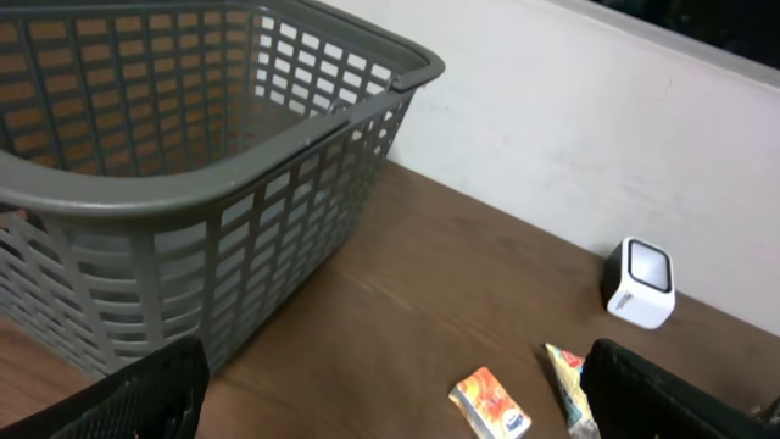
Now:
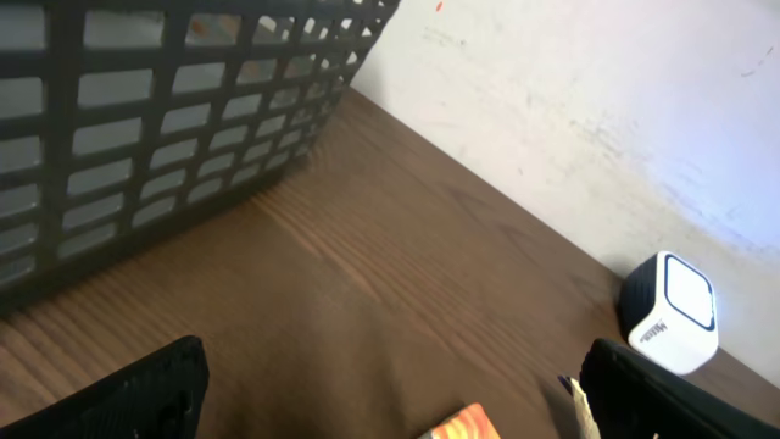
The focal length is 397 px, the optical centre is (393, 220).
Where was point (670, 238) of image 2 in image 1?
[637, 222]
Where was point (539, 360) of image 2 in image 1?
[532, 335]
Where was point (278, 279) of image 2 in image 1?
[354, 313]
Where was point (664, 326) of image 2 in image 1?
[631, 295]
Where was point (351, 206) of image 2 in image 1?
[388, 252]
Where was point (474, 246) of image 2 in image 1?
[480, 261]
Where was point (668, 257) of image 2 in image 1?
[631, 242]
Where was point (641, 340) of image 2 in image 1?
[617, 308]
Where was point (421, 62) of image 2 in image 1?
[419, 126]
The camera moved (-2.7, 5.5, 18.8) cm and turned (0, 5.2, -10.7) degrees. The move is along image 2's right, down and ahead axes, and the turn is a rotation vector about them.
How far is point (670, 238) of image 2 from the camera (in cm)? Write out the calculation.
Same point in image 1: (637, 222)
Lens distortion: small
With the camera's turn undone = (637, 222) rotated by (0, -5.2, 10.7) degrees = (586, 262)
Shift in x = 586 - 670 = -84 px
Pixels from centre = 586 - 393 = 193 px
Depth = (focal length * move right - pixels from centre * move ahead) / shift = (397 * (-2.7) - 193 * 18.8) / (-84) = (-1071.9 - 3628.4) / (-84) = -4700.3 / (-84) = 56.0 cm
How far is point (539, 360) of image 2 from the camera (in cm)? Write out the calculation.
Same point in image 1: (532, 335)
Lens distortion: small
With the camera's turn undone = (532, 335) rotated by (0, -5.2, 10.7) degrees = (470, 352)
Shift in x = 470 - 539 = -69 px
Pixels from centre = 470 - 393 = 77 px
Depth = (focal length * move right - pixels from centre * move ahead) / shift = (397 * (-2.7) - 77 * 18.8) / (-69) = (-1071.9 - 1447.6) / (-69) = -2519.5 / (-69) = 36.5 cm
